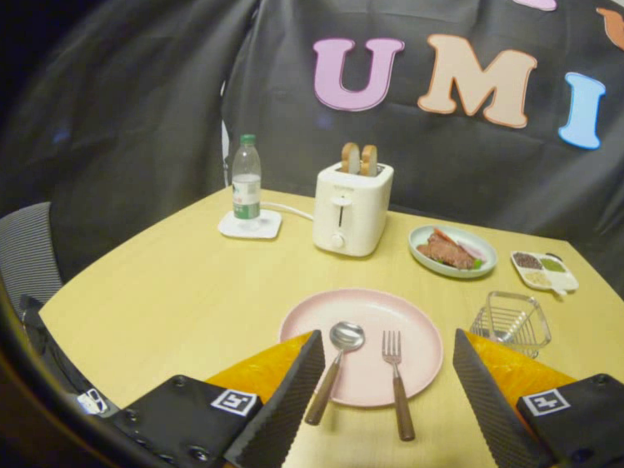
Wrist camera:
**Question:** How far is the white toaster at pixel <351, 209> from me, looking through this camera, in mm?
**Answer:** The depth is 466 mm.

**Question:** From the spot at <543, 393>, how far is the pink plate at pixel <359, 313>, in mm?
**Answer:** About 322 mm apart.

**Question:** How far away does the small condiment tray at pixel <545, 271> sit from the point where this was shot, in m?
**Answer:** The camera is 0.421 m from the small condiment tray at pixel <545, 271>.

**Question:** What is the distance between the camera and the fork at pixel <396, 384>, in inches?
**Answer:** It's roughly 9.6 in from the lens.

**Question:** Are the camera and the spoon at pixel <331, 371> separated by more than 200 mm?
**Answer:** yes

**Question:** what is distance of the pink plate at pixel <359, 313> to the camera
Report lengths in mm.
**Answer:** 365 mm from the camera.

